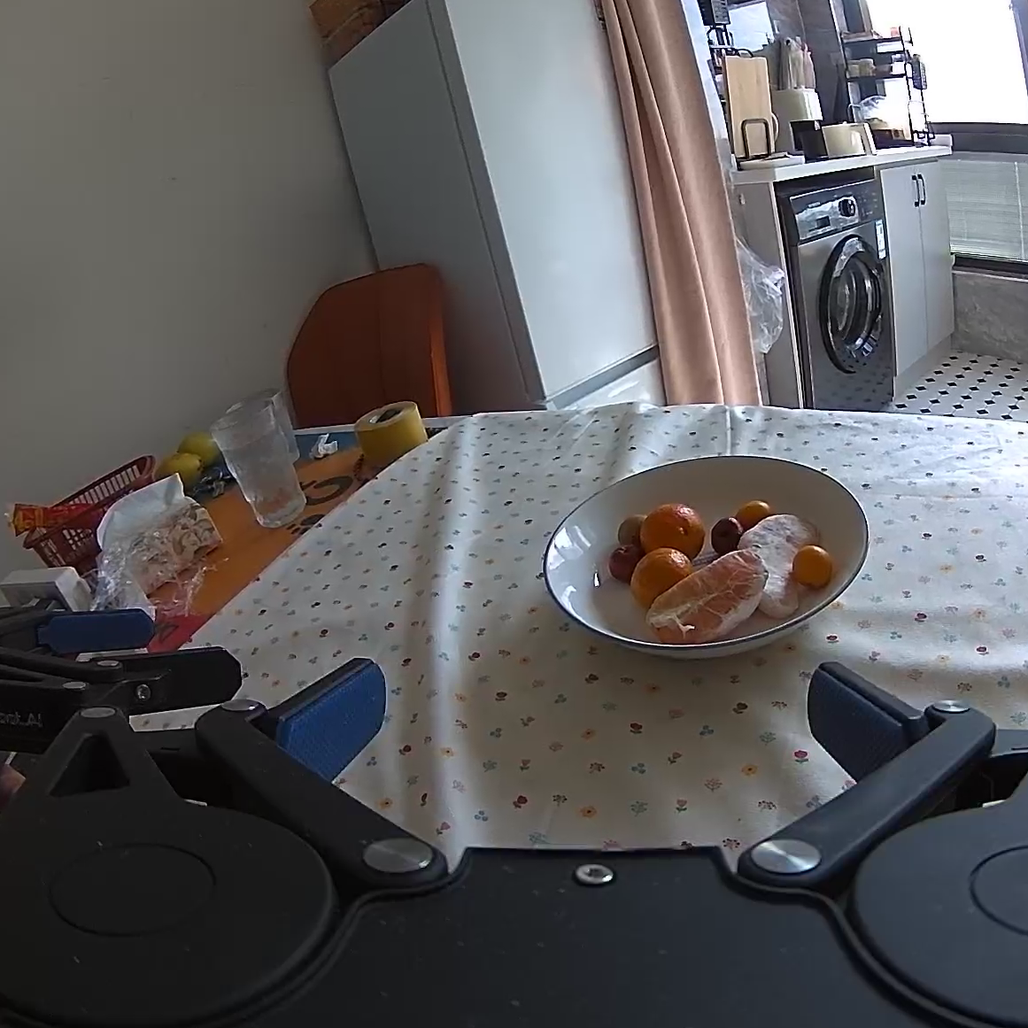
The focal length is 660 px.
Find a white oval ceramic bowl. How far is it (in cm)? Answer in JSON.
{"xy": [714, 487], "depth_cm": 48.2}
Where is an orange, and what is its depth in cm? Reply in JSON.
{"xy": [660, 571], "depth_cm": 39.0}
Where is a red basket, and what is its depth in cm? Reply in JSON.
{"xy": [69, 543], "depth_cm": 66.9}
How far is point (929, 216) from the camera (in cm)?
215.7
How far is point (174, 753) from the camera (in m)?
0.075
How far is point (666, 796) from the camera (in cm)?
29.2
